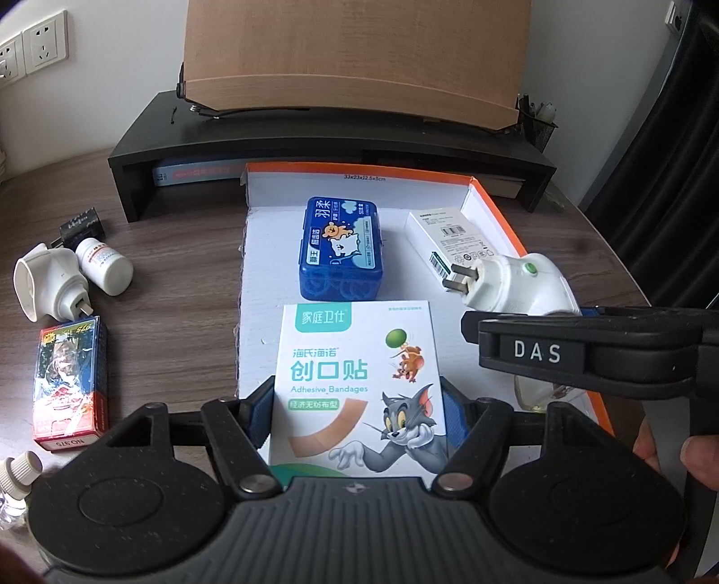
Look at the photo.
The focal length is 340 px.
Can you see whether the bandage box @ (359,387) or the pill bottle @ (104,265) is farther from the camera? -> The pill bottle
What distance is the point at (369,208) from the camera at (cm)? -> 27.0 centimetres
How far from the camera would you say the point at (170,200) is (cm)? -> 29.5 centimetres
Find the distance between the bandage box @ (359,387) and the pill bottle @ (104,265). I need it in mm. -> 211 millimetres
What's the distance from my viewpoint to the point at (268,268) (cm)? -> 25.7 centimetres
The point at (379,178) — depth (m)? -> 0.300 metres
